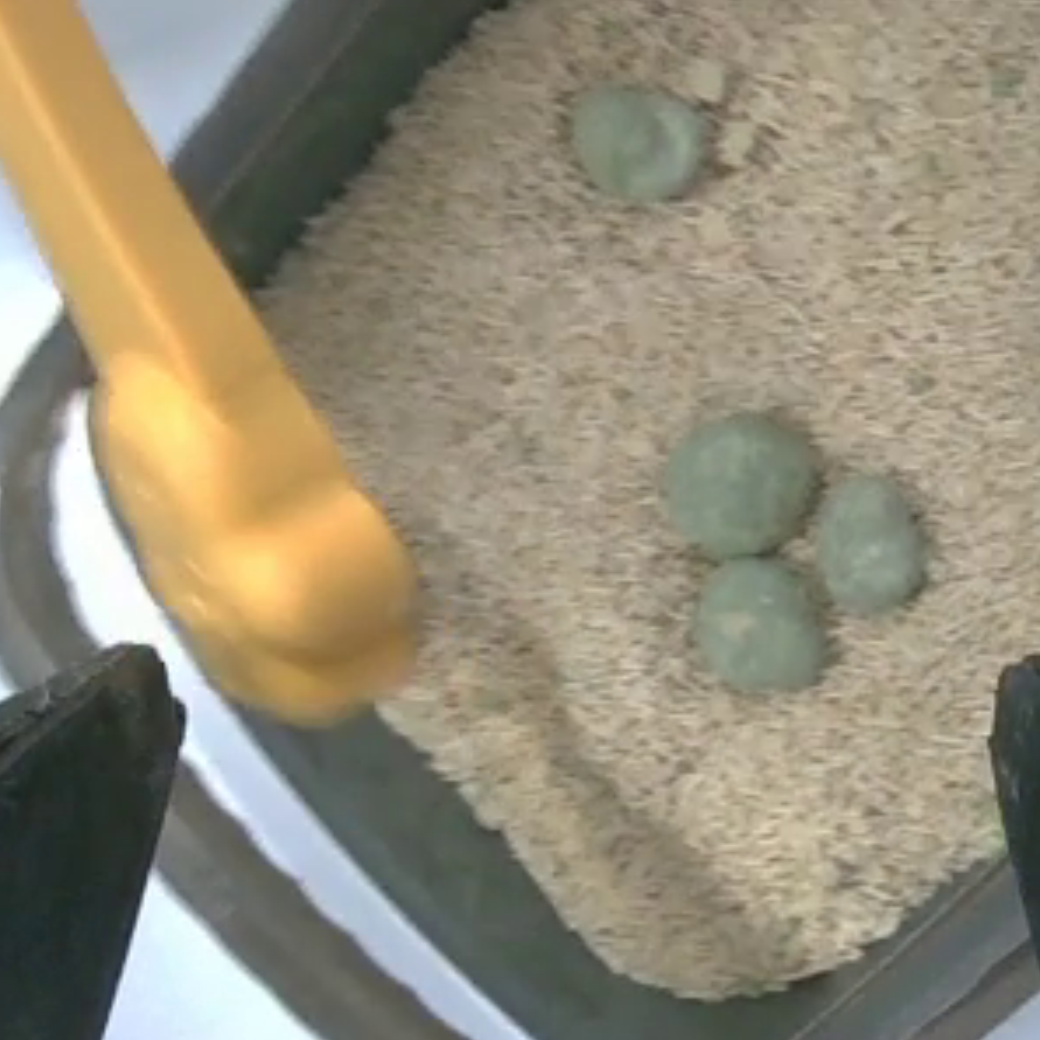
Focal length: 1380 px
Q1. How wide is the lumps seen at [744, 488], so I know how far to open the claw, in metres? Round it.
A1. Probably around 0.04 m.

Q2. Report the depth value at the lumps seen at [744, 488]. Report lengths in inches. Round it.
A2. Roughly 13 in from the viewpoint.

